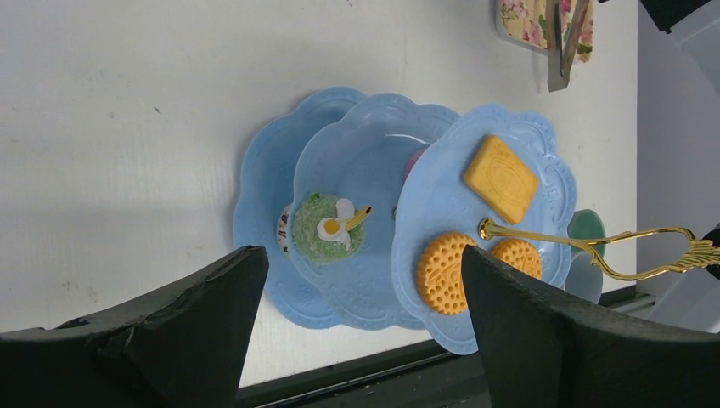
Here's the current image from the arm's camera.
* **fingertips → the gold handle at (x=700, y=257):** 5.2 inches
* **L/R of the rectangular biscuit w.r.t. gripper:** Right
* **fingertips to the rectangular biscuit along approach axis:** 3.1 inches
